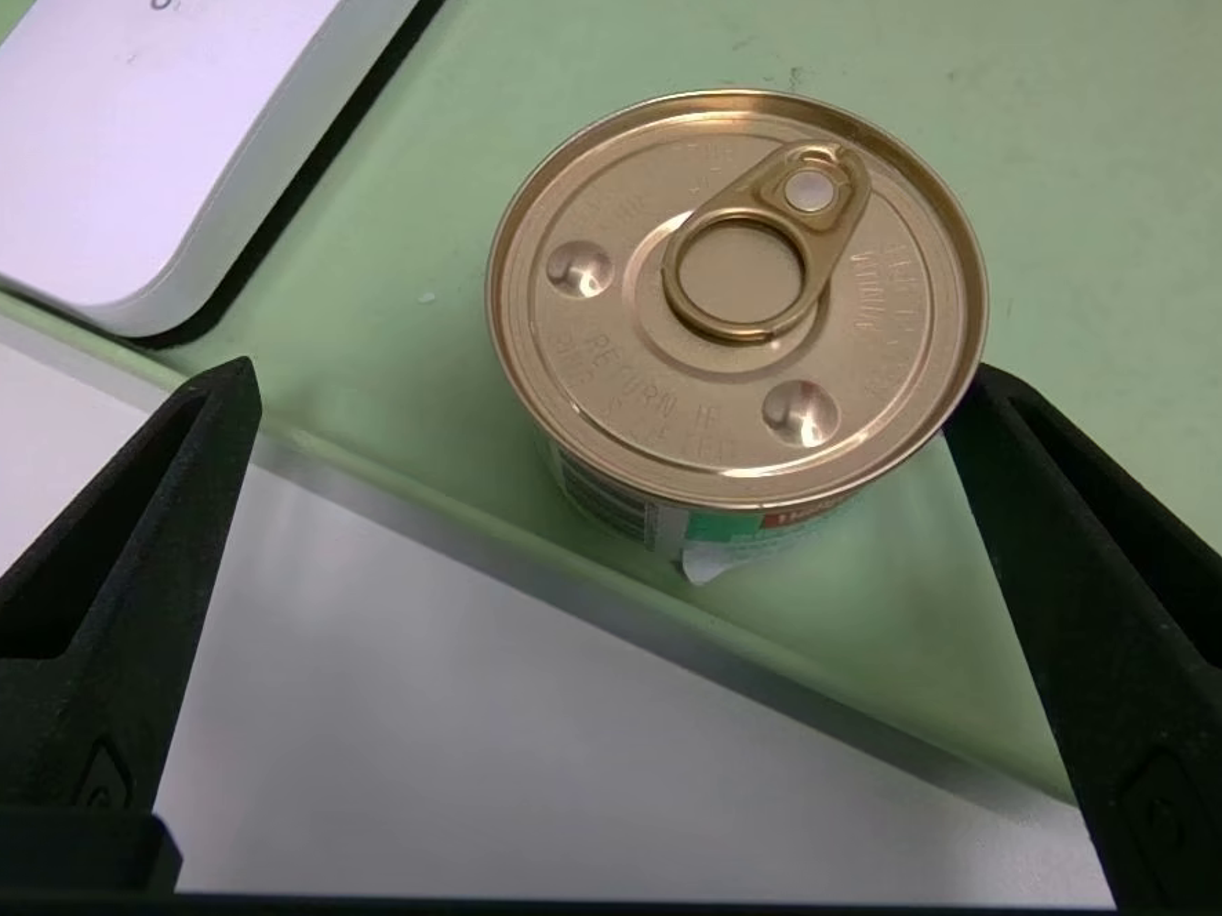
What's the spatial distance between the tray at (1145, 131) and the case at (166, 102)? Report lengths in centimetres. 17.8
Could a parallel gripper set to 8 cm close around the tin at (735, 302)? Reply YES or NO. YES
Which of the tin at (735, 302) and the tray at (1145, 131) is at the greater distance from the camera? tray
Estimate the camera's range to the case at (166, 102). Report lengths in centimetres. 15.4
